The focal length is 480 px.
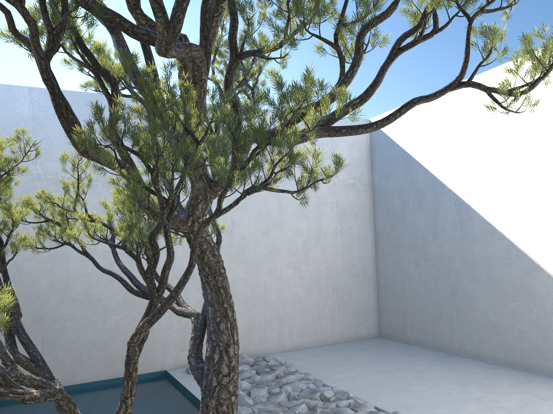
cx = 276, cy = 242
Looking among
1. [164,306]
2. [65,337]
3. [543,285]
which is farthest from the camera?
[65,337]

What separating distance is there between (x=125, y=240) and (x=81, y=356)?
3.38 m

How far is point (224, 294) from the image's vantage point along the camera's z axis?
2055mm

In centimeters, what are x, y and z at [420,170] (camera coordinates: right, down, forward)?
(160, -79, 527)

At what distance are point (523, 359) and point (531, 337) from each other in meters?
0.23

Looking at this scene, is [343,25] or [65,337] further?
[65,337]

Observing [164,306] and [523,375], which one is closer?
[164,306]

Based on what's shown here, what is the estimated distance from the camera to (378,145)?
5.90 meters

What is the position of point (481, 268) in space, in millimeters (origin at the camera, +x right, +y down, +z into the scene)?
(1977, 257, 4607)

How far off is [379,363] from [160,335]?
7.21ft

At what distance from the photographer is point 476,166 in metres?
4.61

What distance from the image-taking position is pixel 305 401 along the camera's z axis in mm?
3556

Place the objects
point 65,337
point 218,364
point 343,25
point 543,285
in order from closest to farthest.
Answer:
1. point 343,25
2. point 218,364
3. point 543,285
4. point 65,337

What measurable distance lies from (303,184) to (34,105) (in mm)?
3947

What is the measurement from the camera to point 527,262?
417 centimetres

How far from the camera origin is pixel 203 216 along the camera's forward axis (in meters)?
1.99

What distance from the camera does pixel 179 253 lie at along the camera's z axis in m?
4.91

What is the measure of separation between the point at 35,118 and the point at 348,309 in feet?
12.9

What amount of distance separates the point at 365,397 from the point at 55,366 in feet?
9.16

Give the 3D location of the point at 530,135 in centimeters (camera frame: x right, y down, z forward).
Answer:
(218, -92, 410)

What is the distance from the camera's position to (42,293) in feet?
14.2

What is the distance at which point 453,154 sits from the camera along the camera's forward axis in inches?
191

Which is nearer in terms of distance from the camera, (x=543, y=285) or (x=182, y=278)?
(x=182, y=278)
